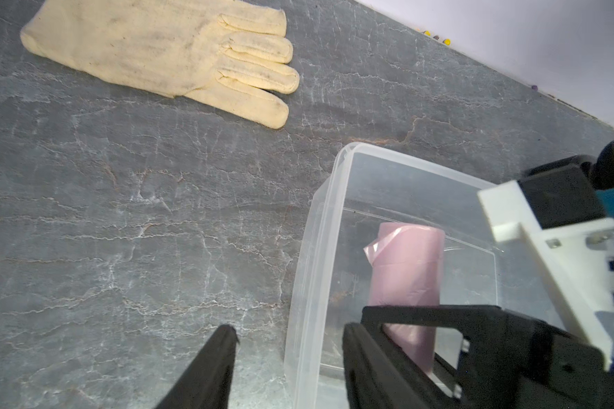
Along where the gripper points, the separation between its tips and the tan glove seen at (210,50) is 22.3 centimeters.
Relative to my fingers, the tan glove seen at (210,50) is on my left.
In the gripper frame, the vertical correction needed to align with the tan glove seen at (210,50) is 11.3 centimeters up.
